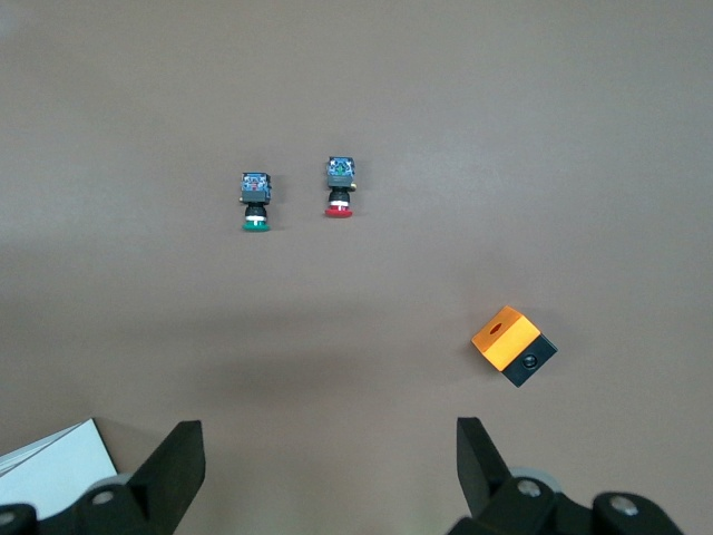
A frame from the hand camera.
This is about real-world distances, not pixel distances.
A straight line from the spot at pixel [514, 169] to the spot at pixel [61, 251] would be 26.5 inches long.
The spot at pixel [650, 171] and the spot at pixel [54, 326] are 35.3 inches apart.
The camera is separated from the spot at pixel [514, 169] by 23.5 inches.
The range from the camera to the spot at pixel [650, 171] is 23.1 inches.
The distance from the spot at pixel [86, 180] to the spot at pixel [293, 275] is 13.3 inches.
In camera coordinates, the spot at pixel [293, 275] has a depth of 24.7 inches.
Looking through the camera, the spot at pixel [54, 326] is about 25.7 inches away.
